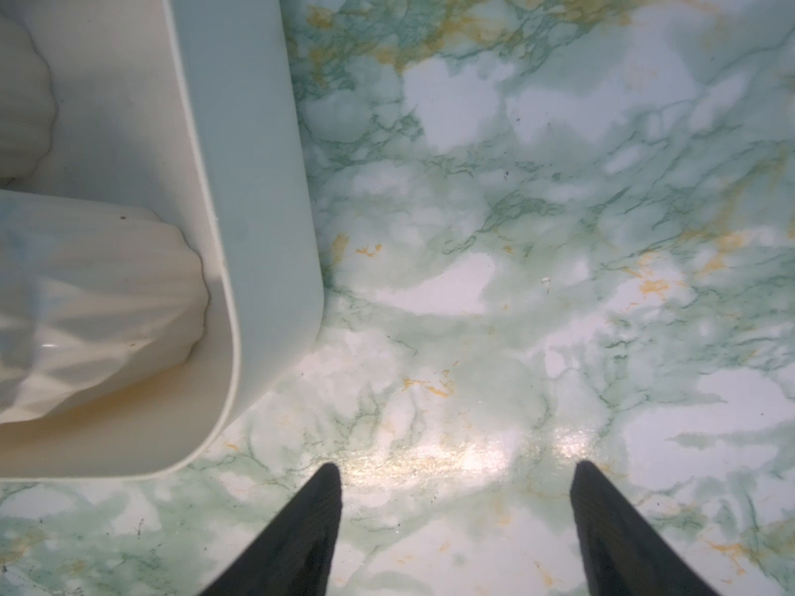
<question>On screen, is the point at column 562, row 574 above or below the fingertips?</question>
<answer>The point at column 562, row 574 appears below the fingertips in the shot.</answer>
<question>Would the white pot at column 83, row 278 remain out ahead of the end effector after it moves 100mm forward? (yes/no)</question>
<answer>no</answer>
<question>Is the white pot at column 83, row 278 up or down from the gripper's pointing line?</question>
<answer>You'd move up.</answer>
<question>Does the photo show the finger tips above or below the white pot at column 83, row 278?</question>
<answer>The finger tips appear below the white pot at column 83, row 278 in the photo.</answer>
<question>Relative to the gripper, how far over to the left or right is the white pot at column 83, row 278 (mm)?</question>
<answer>Approximately 138mm left.</answer>
